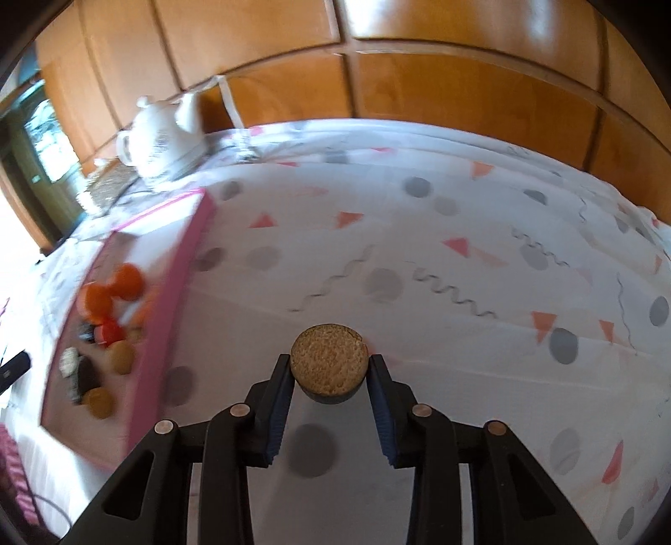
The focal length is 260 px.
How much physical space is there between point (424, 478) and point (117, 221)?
0.58 meters

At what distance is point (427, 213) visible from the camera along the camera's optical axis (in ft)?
0.73

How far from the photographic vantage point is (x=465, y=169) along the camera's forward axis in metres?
0.22

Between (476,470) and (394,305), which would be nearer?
(476,470)

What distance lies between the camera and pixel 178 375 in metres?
0.16

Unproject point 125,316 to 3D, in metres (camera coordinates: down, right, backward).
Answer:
(0.024, -0.206, -0.199)

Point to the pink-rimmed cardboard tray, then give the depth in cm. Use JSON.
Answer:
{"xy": [167, 268], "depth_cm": 17.9}

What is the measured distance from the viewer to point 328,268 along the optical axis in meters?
0.20

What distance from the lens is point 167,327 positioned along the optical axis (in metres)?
0.17

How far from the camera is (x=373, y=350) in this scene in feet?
0.51

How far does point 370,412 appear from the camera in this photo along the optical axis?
0.13 meters

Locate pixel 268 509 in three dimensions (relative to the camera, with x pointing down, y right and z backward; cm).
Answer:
(11.9, -3.4, -10.2)

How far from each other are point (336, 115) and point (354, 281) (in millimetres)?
320

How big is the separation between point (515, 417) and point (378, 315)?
0.378 feet

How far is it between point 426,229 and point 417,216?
0.02m

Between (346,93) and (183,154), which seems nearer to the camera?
(346,93)

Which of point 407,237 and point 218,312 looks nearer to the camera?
point 218,312

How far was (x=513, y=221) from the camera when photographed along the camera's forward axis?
0.20 m
